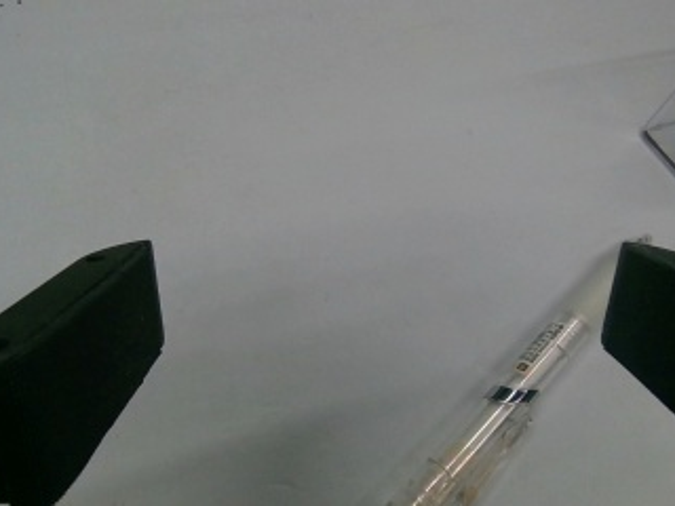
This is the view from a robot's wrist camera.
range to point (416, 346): 15.2 cm
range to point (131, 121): 19.2 cm
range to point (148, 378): 14.1 cm
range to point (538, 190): 18.9 cm
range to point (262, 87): 20.8 cm
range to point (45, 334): 6.1 cm
